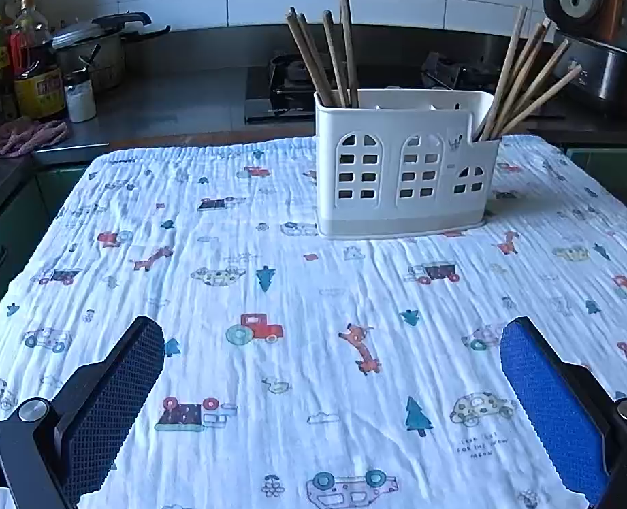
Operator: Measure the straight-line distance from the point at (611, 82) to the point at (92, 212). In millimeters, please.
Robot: Approximately 1182 mm
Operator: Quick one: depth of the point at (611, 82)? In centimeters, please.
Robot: Approximately 82.8 cm
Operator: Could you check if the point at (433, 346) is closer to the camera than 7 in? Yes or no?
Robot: No
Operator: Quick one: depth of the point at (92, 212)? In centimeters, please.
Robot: Approximately 48.2 cm
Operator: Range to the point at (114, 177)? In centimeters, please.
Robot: Approximately 55.3 cm
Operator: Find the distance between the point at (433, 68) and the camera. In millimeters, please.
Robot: Approximately 1024 mm
